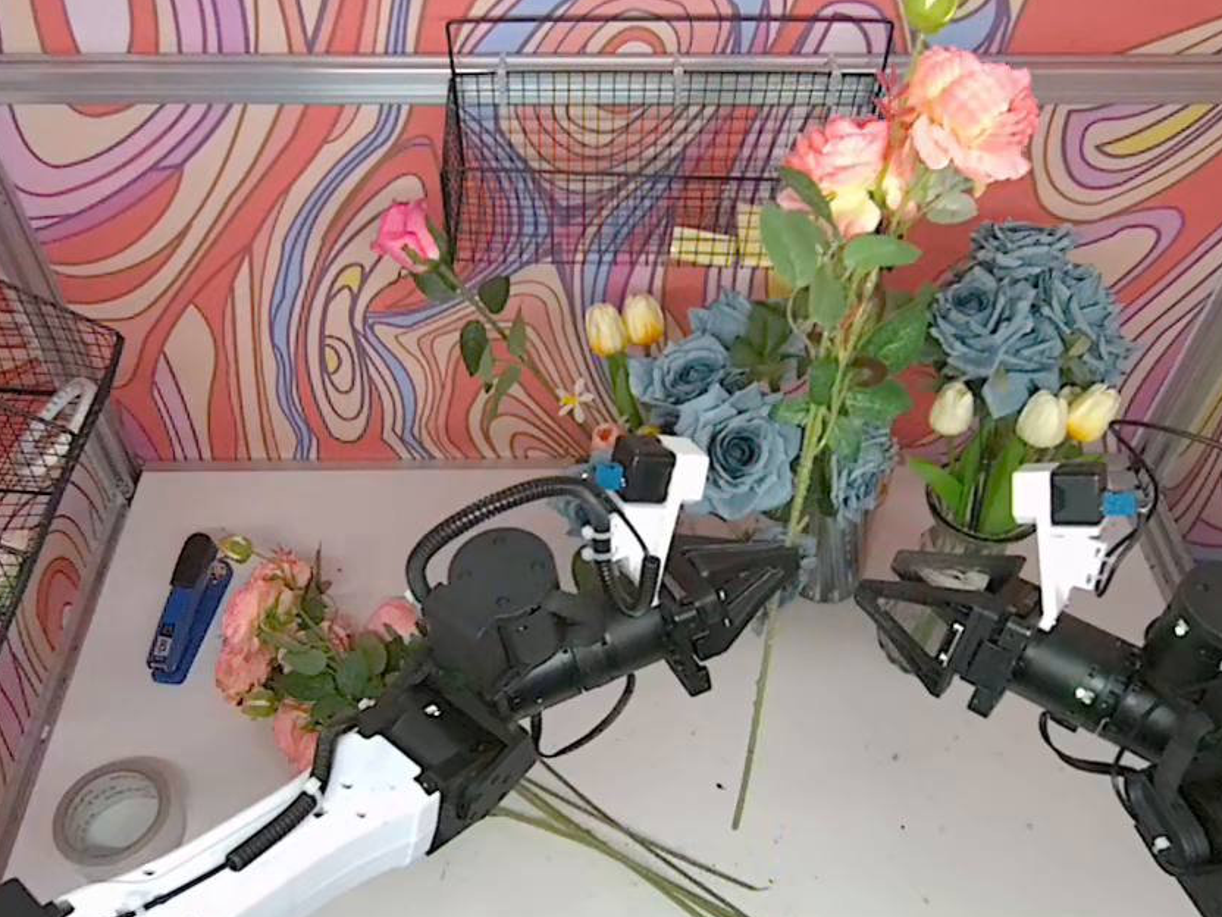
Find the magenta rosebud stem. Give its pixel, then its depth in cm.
(406, 229), 83.4 cm
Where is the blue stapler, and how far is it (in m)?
(200, 578), 1.082 m
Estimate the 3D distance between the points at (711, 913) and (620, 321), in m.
0.506
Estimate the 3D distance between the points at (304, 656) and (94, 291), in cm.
44.8
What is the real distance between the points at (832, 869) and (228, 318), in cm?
80.3
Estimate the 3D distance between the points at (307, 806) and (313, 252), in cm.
71.0
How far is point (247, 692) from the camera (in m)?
0.971
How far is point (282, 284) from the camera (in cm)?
108.9
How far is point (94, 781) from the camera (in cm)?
93.1
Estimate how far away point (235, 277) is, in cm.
107.9
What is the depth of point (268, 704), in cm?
96.0
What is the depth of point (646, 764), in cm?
98.2
